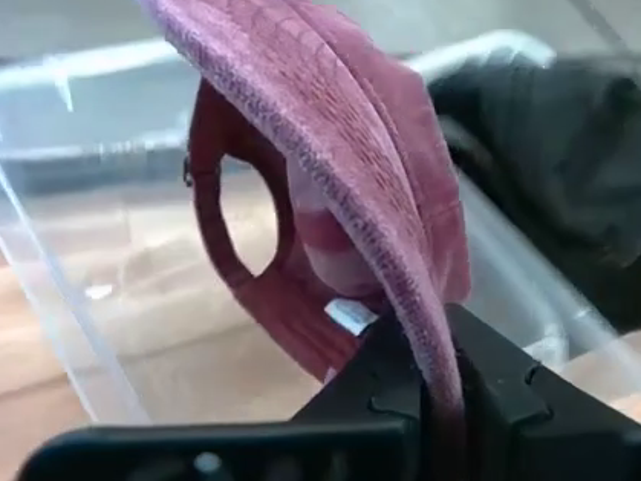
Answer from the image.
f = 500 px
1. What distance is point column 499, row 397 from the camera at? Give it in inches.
Roughly 2.5 inches from the viewpoint.
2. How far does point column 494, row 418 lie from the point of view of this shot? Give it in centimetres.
It's roughly 6.3 centimetres from the lens.
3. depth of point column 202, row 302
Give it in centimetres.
37.2 centimetres, roughly.
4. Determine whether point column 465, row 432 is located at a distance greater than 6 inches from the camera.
no
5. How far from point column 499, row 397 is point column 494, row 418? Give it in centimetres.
0.3 centimetres
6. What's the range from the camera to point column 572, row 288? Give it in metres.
It's 0.343 metres away.
